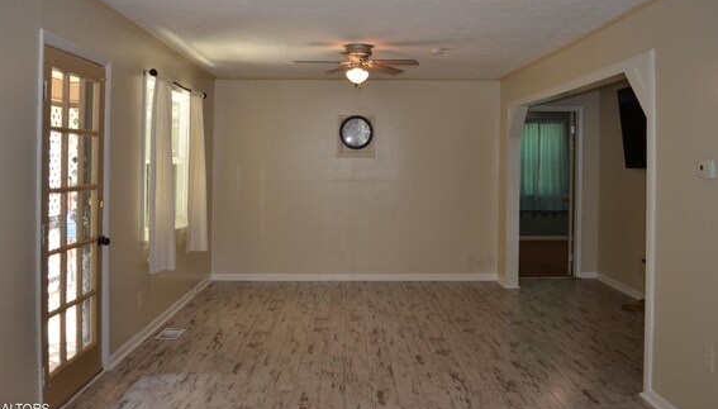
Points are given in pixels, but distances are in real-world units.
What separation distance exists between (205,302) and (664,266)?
4.33 metres

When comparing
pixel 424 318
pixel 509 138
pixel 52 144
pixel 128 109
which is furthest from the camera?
pixel 509 138

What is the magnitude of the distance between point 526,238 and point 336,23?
7911 mm

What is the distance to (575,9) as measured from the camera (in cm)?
366

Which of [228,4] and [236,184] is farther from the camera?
[236,184]

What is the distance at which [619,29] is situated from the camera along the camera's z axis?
384 centimetres

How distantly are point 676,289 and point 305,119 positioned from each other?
4.73 m

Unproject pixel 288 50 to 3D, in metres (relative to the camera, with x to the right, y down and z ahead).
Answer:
(-0.64, -1.39, 5.14)

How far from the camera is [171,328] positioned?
4948 mm

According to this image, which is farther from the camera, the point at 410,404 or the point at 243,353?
the point at 243,353

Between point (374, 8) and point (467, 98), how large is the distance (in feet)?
11.5

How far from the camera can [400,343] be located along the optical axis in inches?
182

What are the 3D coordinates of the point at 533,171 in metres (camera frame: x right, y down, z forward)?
(3.31, -0.62, 10.82)

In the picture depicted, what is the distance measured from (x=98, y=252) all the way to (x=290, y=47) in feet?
7.84

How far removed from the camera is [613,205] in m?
6.94

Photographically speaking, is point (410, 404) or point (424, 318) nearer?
point (410, 404)

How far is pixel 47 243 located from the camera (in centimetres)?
309

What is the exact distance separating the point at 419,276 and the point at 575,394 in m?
3.56

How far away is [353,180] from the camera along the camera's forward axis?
7.05m

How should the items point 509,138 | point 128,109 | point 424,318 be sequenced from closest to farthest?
point 128,109 < point 424,318 < point 509,138

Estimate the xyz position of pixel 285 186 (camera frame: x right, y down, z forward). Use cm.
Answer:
(-90, -22, 701)

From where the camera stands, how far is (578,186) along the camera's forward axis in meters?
7.34

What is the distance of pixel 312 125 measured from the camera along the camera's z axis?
700 cm
